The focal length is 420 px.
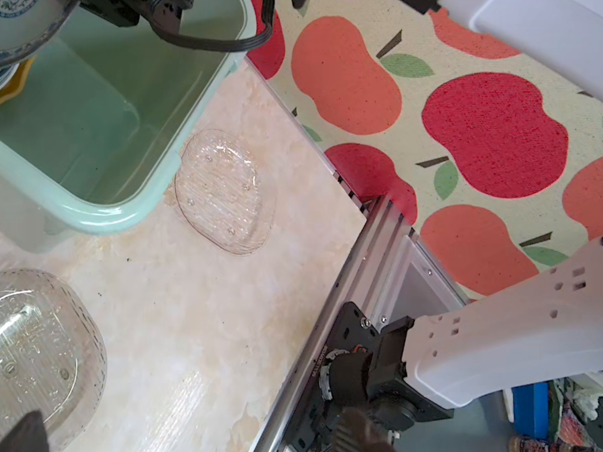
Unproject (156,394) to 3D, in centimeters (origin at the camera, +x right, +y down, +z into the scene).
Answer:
(-14.3, 15.4, 40.0)

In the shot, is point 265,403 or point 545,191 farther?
point 545,191

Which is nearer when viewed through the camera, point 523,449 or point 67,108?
point 67,108

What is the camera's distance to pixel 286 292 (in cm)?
55.2

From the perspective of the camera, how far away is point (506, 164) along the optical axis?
0.651m

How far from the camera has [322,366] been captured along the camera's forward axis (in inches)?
21.46

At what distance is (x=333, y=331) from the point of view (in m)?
0.581

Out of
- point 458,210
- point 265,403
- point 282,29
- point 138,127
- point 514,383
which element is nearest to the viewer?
point 514,383

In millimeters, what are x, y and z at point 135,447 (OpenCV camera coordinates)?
(-154, 191, 375)

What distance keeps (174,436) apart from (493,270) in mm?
573

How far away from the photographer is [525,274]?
759mm

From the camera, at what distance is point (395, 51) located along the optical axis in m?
0.602

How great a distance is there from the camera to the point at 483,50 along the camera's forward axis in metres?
0.566

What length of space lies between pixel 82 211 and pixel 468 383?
0.345 metres

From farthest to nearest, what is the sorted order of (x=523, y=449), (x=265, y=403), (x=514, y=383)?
(x=523, y=449) > (x=265, y=403) > (x=514, y=383)

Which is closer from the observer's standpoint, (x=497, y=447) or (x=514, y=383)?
(x=514, y=383)

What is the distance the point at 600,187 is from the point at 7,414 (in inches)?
27.61

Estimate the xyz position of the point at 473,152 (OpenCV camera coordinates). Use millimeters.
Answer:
(226, -99, 657)

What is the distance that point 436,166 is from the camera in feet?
2.268

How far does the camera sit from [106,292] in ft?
1.270

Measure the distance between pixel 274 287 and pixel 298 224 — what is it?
98 millimetres

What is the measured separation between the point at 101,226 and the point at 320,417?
38.7cm

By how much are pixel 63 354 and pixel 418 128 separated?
546mm
